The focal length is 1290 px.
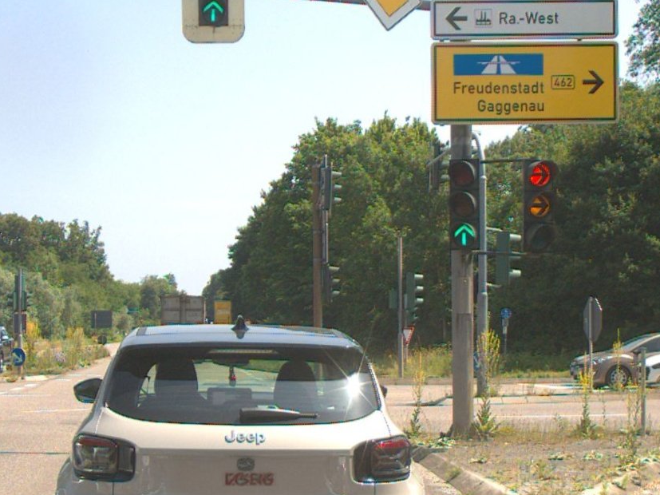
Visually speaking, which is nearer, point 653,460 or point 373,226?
point 653,460

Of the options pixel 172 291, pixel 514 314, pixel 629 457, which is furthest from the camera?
pixel 172 291

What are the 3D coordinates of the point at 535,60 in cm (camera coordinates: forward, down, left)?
(1695, -229, -262)

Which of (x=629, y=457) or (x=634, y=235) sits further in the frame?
(x=634, y=235)

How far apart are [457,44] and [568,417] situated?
8.11m

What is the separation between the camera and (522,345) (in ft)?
193

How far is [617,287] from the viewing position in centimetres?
5505

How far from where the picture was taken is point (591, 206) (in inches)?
2202

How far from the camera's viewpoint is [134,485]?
5.63m

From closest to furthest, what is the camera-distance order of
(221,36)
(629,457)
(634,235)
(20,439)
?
(629,457) → (221,36) → (20,439) → (634,235)

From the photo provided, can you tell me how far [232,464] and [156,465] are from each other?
1.08 ft

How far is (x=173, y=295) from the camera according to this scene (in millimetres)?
74925

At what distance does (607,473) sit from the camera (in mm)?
12755

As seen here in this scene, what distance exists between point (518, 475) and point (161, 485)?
7.73 meters

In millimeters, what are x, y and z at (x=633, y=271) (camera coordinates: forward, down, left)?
(54592, 966, -12582)

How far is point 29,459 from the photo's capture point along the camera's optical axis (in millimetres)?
15197

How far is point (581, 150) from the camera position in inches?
2287

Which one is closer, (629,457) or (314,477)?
(314,477)

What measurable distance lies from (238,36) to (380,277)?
2142 inches

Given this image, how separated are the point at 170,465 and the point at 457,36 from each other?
12155 mm

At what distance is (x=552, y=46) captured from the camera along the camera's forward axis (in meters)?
17.0

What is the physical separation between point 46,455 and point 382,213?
2099 inches

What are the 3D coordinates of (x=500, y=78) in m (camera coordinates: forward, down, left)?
(16.88, -2.05, -2.18)
